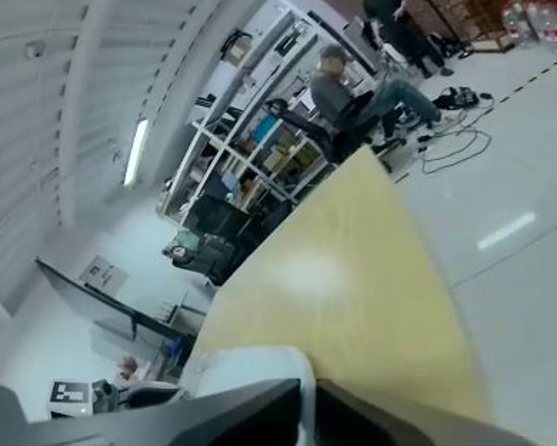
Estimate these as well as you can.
Depth of point [132, 269] from the viewer (meters)? Reply in plain English.
Answer:
From the lens, point [132, 269] is about 3.02 m away.
Need depth of point [222, 236] from the camera. Answer in meters. Reply in plain English.
Answer:
From the lens, point [222, 236] is about 2.01 m away.
Point [132, 260] — depth (meters)? Reply in plain English.
Answer:
The distance between the lens and point [132, 260] is 3.11 m.
If I'm looking through this camera, how far away is point [140, 130] (meters)? Reply in plain English.
Answer:
Point [140, 130] has a depth from the camera of 2.77 m.
Which has the lower depth value, point [162, 133] or point [413, 190]? Reply in plain English.
Answer:
For point [162, 133] versus point [413, 190], closer to the camera is point [413, 190].
What is the depth value of point [296, 286] (meters)? Reply in plain English.
Answer:
Relative to the camera, point [296, 286] sits at a depth of 0.25 m.
